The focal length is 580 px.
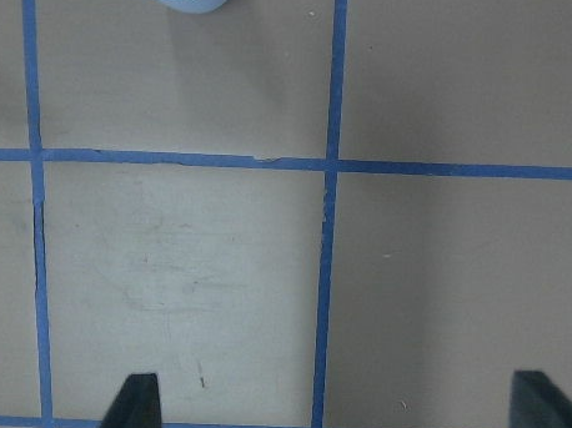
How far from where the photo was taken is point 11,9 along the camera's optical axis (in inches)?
18.14

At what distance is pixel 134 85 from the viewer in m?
0.469

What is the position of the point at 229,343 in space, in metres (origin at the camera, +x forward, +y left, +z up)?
(0.501, 0.049, -0.112)

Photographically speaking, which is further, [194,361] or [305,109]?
[194,361]

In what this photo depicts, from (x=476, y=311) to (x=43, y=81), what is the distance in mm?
402

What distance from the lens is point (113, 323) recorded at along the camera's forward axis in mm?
499

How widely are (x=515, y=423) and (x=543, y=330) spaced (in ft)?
1.302

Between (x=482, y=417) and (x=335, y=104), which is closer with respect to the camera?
(x=335, y=104)

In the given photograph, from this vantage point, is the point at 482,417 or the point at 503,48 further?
the point at 482,417

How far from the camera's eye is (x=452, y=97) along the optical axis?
1.533 feet

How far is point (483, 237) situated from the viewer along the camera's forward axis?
0.484 metres

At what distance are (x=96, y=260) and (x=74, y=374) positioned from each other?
0.107 metres

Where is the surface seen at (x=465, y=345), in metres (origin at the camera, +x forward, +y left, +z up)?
(0.499, -0.155, -0.113)

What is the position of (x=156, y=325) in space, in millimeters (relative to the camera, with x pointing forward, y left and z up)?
(499, 111, -95)

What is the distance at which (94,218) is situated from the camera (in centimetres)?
48.5

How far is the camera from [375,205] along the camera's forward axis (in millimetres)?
481

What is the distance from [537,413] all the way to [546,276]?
400mm

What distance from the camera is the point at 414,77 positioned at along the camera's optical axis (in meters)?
0.465

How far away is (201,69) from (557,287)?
1.133 ft

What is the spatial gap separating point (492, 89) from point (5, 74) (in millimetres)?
385

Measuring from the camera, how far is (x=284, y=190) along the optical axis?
48.0cm
